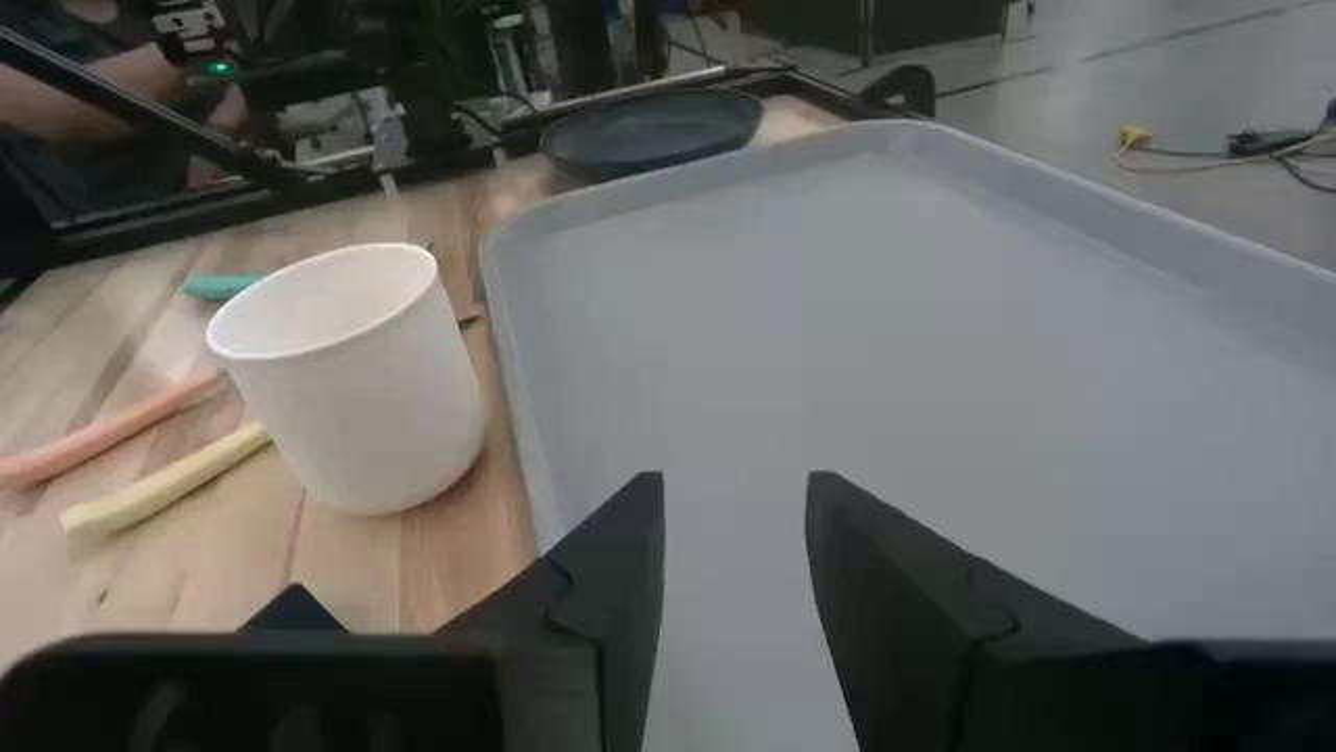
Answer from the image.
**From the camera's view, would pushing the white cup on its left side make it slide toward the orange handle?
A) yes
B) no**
B) no

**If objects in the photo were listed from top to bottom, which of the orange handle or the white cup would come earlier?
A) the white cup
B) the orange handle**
A) the white cup

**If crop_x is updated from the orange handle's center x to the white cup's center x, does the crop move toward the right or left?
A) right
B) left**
A) right

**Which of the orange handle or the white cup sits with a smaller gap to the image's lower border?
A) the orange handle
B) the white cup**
A) the orange handle

